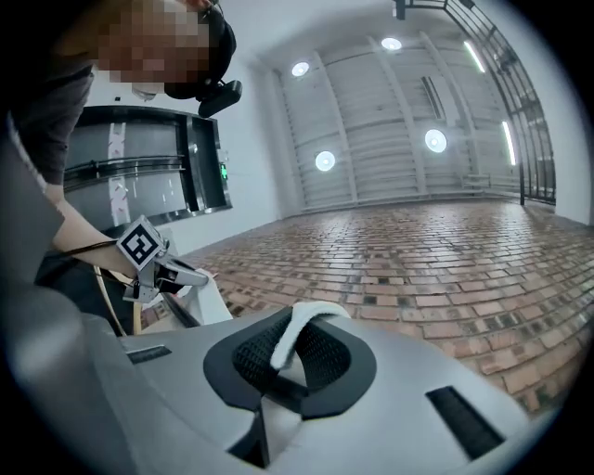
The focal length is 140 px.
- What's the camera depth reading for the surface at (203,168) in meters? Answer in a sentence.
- It's roughly 2.09 m from the lens.
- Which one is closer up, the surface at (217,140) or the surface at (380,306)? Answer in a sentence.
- The surface at (380,306) sits closer.
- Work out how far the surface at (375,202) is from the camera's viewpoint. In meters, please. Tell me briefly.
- Estimated at 3.37 m.
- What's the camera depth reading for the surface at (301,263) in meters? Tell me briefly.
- About 0.81 m from the camera.
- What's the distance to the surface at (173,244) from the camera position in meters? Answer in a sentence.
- That's 1.00 m.
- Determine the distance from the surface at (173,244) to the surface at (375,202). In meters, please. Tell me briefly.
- Around 4.08 m, point to point.
